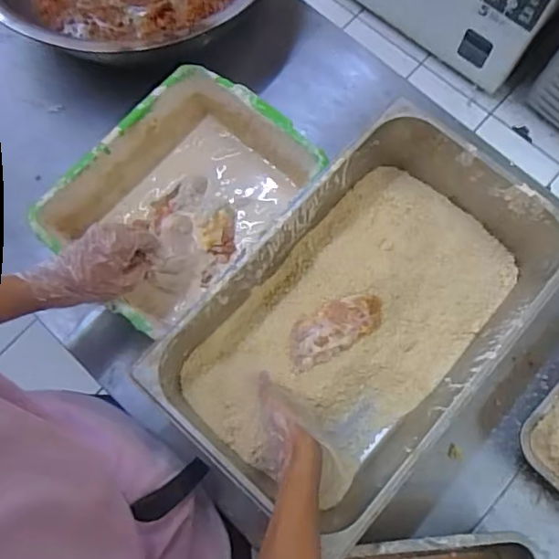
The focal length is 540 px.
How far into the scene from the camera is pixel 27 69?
920 millimetres

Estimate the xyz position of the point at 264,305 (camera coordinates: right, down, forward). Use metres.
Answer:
(-0.022, 0.039, 0.804)

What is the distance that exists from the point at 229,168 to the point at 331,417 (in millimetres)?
420

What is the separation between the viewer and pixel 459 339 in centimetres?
78.0

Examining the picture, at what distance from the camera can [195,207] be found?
2.732ft

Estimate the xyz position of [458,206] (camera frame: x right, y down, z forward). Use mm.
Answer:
(279, -114, 844)

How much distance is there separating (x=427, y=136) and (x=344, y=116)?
0.21 meters

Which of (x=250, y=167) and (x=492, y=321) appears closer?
(x=492, y=321)

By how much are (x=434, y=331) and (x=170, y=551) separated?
1.517 ft

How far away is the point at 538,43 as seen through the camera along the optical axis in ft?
5.72

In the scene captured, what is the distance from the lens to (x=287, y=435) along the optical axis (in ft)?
2.06

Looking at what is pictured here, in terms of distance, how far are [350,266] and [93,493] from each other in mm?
506

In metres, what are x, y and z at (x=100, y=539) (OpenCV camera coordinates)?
(-0.130, 0.190, 0.393)

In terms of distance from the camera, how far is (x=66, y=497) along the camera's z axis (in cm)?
37.2

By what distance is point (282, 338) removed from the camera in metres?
0.78

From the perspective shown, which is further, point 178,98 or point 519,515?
point 178,98

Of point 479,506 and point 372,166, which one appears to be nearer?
point 479,506

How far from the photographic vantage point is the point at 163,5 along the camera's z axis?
98.1 cm

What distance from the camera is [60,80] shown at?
92.9cm

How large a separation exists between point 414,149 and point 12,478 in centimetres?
68.5

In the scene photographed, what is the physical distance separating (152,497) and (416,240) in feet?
1.71
